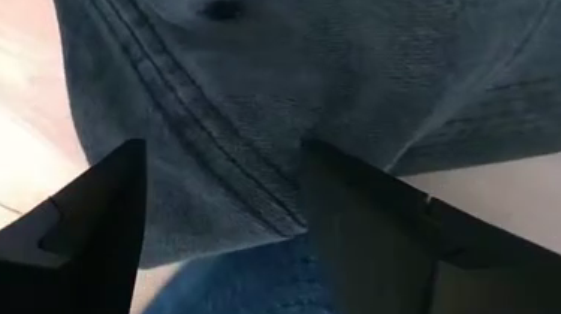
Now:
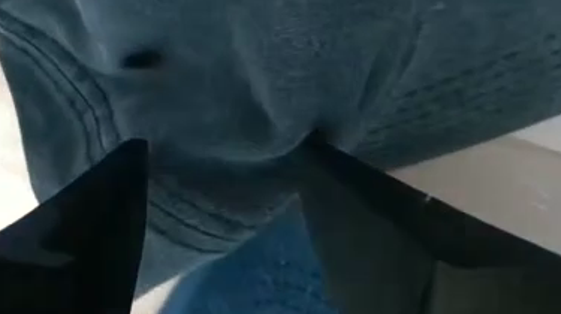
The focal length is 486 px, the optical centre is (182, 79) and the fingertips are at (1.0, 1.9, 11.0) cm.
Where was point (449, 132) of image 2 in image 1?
[515, 137]
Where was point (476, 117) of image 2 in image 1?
[548, 126]
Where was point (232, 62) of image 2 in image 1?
[334, 22]
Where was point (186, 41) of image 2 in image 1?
out of view
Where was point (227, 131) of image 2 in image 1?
[319, 96]
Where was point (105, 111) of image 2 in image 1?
[168, 61]
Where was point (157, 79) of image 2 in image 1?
[231, 35]
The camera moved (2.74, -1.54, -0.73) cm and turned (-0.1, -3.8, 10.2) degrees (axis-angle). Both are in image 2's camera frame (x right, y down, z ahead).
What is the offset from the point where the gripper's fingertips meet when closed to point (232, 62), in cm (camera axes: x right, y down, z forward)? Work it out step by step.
In image 1: (334, 22)
Lens distortion: small
With the camera's turn undone = (334, 22) rotated by (0.1, 3.8, -10.2) degrees = (357, -10)
Shift in x = 357 - 232 = 125 px
Pixels from centre = 357 - 182 = 175 px
Depth = (focal length · move right - pixels from centre · move ahead) / shift = (486 · 2.74 - 175 · (-0.73)) / 125 = (1331.64 - (-127.75)) / 125 = 1459.39 / 125 = 11.7 cm
Right of the camera = (x - centre x) · depth / focal length = (232 - 182) · 11.7 / 486 = 1.2 cm
Down from the camera = (y - centre y) · depth / focal length = (62 - 79) · 11.7 / 486 = -0.4 cm
From the fingertips = (right, down, depth) - fingertips = (1.2, -0.4, 11.7) - (1.0, 1.9, 11.0) = (0.2, -2.3, 0.7) cm
Is that point where the fingertips would close? no
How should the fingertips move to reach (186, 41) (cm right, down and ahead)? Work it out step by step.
In image 1: out of view, so can't triangulate
Depth by eye ≈ 12.1 cm
Right of the camera = (x - centre x) · depth / focal length = (186 - 182) · 12.1 / 486 = 0.1 cm
Down from the camera = (y - centre y) · depth / focal length = (41 - 79) · 12.1 / 486 = -0.9 cm
From the fingertips = (right, down, depth) - fingertips = (0.1, -0.9, 12.1) - (1.0, 1.9, 11.0) = (-0.9, -2.8, 1.1) cm
Is that point where the fingertips would close? no
